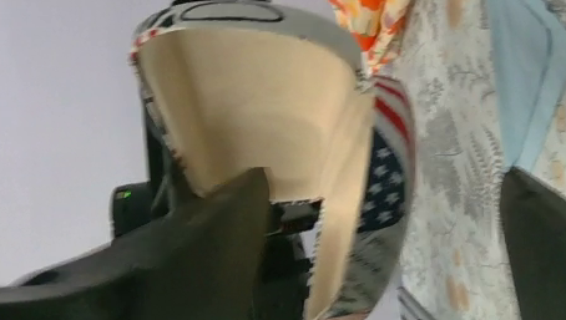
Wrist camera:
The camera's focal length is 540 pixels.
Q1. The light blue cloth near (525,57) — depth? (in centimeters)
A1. 32.4 centimeters.

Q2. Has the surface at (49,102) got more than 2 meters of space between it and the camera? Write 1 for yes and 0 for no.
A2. 0

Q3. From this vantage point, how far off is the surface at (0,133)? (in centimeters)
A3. 84.7 centimeters.

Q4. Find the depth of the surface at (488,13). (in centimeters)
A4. 36.9 centimeters.

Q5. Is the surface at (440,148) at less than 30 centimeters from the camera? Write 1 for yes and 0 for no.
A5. 0

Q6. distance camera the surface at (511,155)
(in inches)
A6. 14.4 inches.

